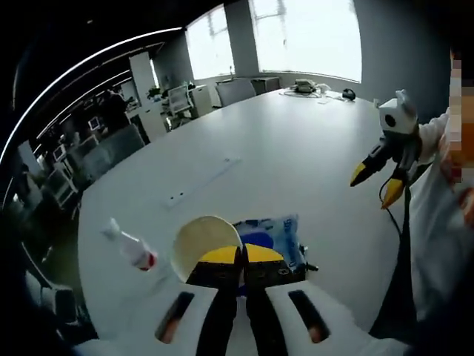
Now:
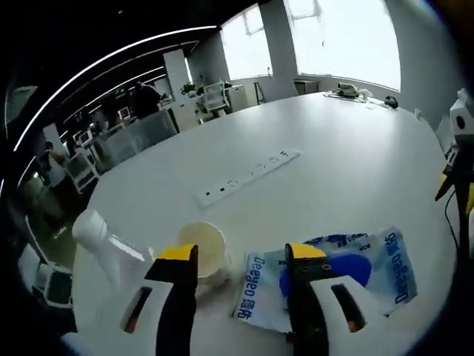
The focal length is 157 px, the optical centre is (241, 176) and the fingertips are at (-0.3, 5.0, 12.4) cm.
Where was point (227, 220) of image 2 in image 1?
[185, 215]
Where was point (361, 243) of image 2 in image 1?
[266, 225]
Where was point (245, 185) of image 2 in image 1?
[203, 186]
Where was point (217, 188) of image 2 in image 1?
[178, 192]
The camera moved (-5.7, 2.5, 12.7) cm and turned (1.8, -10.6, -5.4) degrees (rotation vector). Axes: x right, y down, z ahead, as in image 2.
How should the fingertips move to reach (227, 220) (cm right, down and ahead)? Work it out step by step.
Match in image 1: (185, 215)
Lens distortion: too large to triangulate
Estimated depth ≈ 27.4 cm
Right of the camera ≈ -2.6 cm
Down from the camera ≈ 8.0 cm
From the fingertips = (right, down, depth) - fingertips = (-2.6, 8.0, 27.4) - (-0.3, 5.0, 12.4) = (-2.3, 3.0, 15.0) cm
If I closed now, would that point be between the fingertips? no
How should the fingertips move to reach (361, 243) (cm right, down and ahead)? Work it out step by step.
Match in image 1: (266, 225)
Lens distortion: too large to triangulate
Estimated depth ≈ 13.5 cm
Right of the camera ≈ 14.5 cm
Down from the camera ≈ 8.1 cm
From the fingertips = (right, down, depth) - fingertips = (14.5, 8.1, 13.5) - (-0.3, 5.0, 12.4) = (14.8, 3.1, 1.1) cm
If I closed now, would that point be between the fingertips? no
